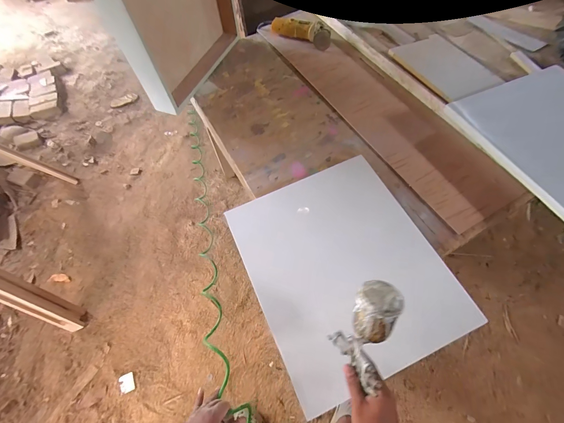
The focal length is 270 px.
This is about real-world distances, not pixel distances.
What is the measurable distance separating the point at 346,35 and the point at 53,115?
2.253 meters

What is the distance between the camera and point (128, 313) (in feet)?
4.578

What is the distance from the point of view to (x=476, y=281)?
1.354 meters

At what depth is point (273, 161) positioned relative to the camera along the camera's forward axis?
88.1 centimetres

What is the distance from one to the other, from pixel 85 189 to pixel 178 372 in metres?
1.295

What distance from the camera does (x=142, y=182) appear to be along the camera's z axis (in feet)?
5.836

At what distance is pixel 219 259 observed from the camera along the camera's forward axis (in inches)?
59.20

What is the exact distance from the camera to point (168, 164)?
188.7 centimetres

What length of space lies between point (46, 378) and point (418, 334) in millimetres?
1647

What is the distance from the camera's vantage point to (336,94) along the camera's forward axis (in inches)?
39.58

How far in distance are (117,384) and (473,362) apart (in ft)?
5.389

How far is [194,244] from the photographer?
1.545m

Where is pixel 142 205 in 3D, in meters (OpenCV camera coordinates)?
(-0.890, -0.035, 1.707)

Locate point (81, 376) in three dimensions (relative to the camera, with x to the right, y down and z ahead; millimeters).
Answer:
(-950, 783, 1269)

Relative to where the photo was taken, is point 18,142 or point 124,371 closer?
point 124,371

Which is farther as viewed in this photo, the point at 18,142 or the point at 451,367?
the point at 18,142

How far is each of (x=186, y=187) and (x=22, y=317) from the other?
1090 millimetres

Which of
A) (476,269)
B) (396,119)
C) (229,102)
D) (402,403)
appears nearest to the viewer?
(396,119)

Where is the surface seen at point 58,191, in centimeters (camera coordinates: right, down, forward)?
(-144.3, -13.2, 173.0)

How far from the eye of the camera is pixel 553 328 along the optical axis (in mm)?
1220

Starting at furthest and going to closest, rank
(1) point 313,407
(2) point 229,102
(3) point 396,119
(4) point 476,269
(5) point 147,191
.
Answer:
1. (5) point 147,191
2. (4) point 476,269
3. (2) point 229,102
4. (3) point 396,119
5. (1) point 313,407

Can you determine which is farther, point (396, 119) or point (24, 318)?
point (24, 318)

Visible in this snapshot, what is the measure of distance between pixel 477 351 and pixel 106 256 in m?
2.005
